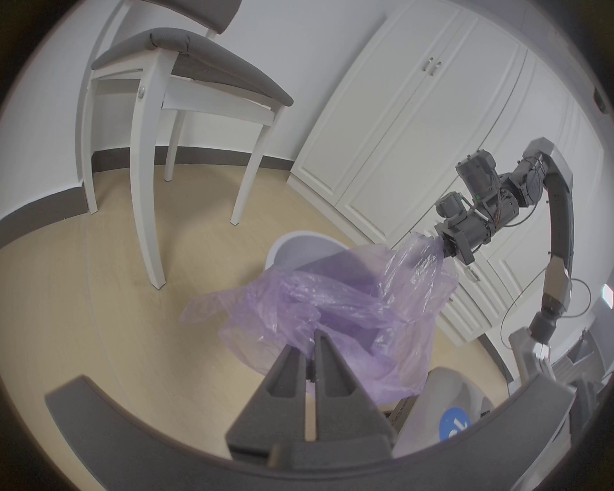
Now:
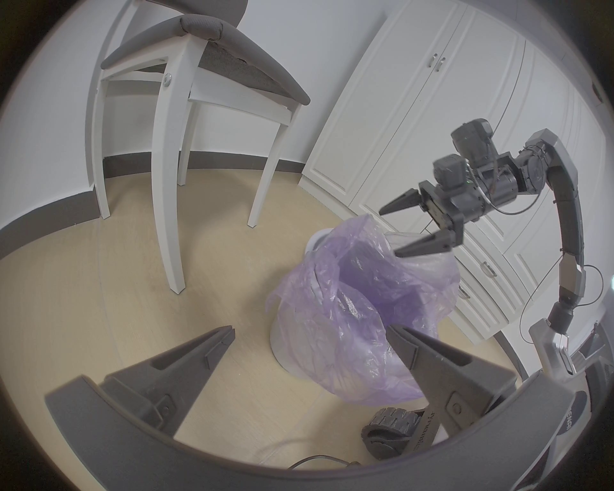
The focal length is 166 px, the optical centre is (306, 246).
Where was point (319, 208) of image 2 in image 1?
[305, 207]
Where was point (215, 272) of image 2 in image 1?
[195, 269]
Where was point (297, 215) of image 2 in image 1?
[282, 214]
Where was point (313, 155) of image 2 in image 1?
[302, 154]
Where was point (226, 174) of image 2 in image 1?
[214, 170]
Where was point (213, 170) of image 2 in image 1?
[200, 165]
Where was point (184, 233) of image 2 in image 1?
[167, 229]
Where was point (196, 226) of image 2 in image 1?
[179, 223]
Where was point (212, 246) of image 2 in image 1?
[193, 243]
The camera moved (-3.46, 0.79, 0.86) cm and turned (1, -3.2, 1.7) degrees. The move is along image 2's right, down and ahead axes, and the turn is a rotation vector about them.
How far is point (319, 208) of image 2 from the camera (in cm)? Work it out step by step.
Same point in image 1: (305, 207)
Lens distortion: small
Without the rotation = (305, 207) rotated by (-1, 3.2, -1.7) degrees = (313, 210)
Parallax in x = 313 − 319 = -6 px, too small to triangulate
Depth ≈ 97.0 cm
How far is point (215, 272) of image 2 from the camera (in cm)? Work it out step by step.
Same point in image 1: (195, 269)
Lens distortion: too large to triangulate
Depth ≈ 38.0 cm
